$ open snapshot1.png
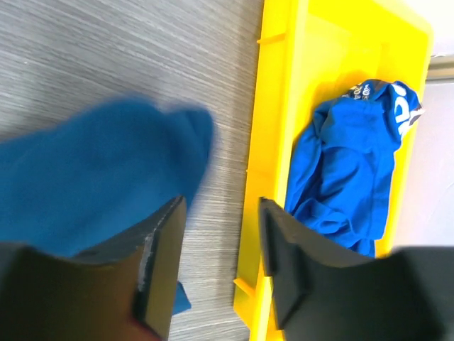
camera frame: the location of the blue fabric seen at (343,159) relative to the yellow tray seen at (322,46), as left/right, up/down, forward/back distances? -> 1.9 centimetres right, 13.1 centimetres down, 1.0 centimetres back
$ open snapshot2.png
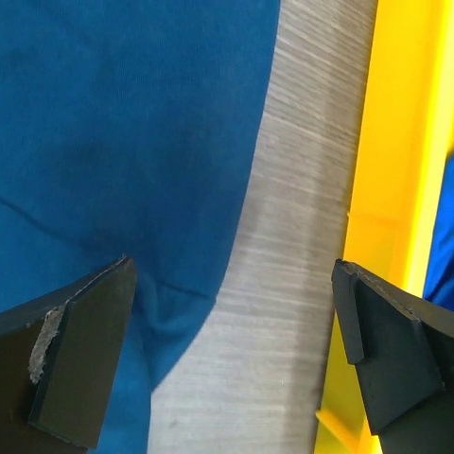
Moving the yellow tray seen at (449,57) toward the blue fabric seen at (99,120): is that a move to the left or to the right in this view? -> Left
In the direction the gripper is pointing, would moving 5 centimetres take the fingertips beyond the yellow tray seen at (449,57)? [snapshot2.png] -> No
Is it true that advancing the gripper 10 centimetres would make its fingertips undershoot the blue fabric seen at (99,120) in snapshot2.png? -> No
